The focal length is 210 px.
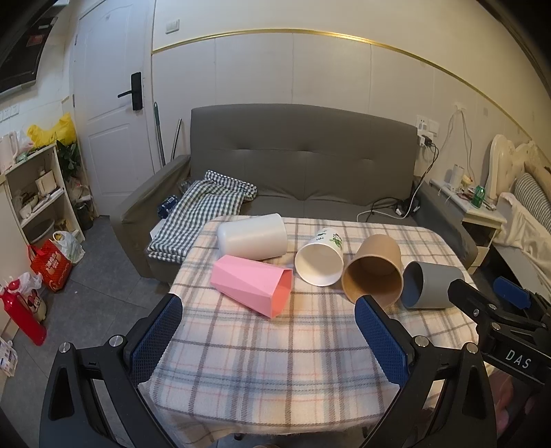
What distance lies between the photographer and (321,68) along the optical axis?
76.7 centimetres

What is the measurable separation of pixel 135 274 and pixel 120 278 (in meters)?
0.100

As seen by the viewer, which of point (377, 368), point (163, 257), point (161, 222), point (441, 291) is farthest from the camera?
point (161, 222)

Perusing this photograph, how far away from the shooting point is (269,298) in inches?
9.37

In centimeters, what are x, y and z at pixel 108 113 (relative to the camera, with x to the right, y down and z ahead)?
(-108.9, -83.8, 95.8)

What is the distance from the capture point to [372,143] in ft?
2.763

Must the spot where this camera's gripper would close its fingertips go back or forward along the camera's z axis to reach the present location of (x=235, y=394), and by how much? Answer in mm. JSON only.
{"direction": "forward", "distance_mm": 47}

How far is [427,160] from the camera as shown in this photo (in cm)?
90.8

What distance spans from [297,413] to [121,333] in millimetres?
880

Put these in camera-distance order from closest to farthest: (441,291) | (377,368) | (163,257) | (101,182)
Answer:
(377,368) < (441,291) < (163,257) < (101,182)

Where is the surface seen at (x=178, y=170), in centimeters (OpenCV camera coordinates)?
(-44.5, -32.9, 95.3)

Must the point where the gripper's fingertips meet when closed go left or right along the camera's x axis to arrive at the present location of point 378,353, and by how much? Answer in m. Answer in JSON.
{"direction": "right", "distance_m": 0.050}

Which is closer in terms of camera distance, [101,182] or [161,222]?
[161,222]

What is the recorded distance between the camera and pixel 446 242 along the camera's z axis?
625 millimetres

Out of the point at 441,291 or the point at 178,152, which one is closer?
the point at 441,291

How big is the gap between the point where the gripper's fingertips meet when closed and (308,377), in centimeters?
14.5

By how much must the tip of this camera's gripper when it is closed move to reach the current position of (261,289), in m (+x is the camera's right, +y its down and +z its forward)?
(-0.007, 0.028, 0.115)

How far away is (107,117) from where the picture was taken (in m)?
0.974

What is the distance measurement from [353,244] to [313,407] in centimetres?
30.7

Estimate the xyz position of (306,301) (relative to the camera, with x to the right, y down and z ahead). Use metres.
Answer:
(0.055, 0.091, 0.287)

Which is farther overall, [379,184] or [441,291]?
[379,184]

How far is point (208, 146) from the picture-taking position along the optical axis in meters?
0.958

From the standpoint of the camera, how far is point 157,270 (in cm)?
72.9

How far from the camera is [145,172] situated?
3.947 feet

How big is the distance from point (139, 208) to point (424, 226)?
122.9 cm

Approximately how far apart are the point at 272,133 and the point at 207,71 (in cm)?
51.3

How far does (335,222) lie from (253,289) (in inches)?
11.15
